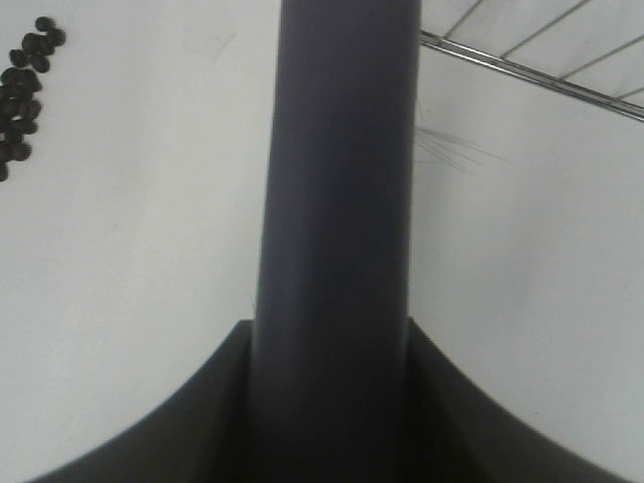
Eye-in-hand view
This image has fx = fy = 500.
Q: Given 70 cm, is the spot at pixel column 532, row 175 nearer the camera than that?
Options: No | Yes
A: Yes
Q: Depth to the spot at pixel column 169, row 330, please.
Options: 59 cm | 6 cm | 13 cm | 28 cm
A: 28 cm
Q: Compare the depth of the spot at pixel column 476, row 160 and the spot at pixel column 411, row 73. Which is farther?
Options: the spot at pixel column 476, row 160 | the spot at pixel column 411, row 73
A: the spot at pixel column 476, row 160
